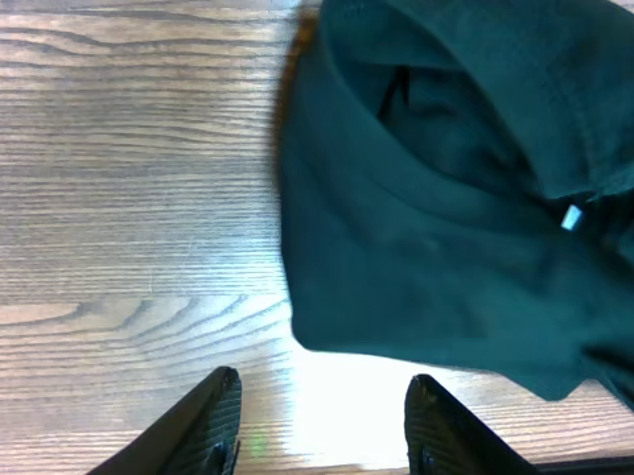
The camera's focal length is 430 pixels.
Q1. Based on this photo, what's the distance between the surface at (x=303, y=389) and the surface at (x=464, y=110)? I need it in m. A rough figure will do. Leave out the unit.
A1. 0.23

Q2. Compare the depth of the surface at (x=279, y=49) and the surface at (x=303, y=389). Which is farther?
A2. surface at (x=303, y=389)

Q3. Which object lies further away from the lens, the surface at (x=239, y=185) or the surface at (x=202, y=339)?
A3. surface at (x=202, y=339)

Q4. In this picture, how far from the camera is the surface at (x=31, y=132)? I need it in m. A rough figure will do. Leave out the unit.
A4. 0.22

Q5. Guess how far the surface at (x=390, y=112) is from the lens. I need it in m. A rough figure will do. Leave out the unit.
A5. 0.21

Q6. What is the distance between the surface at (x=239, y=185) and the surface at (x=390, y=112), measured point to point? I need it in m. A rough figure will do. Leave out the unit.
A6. 0.09

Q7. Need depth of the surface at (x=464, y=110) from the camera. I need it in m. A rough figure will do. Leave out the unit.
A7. 0.21

